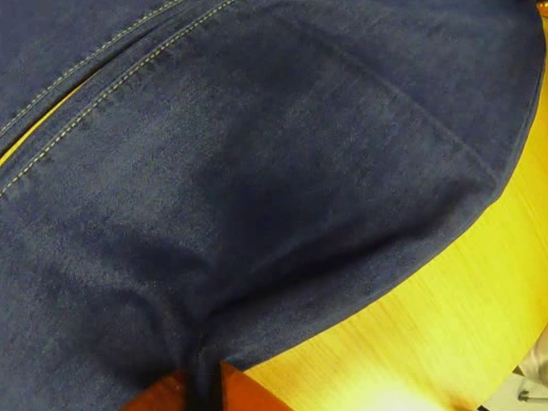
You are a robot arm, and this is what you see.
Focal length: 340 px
Prompt: Which is the far one, the surface at column 383, row 17 or the jeans at column 206, row 134?
a: the surface at column 383, row 17 b: the jeans at column 206, row 134
Response: a

Prompt: Next: depth of the surface at column 302, row 53 minus depth of the surface at column 196, row 277.
Response: 1.0 inches

Prompt: Quick one: depth of the yellow table at column 458, row 314?
a: 3.5 inches b: 6.3 inches
Response: b

Prompt: Compare the depth of the surface at column 474, row 333 and the surface at column 20, row 163. Which is farther?
a: the surface at column 474, row 333 b: the surface at column 20, row 163
Response: a

Prompt: I'd like the distance from the camera to the surface at column 276, row 298.
a: 3.0 inches b: 5.6 inches
Response: b

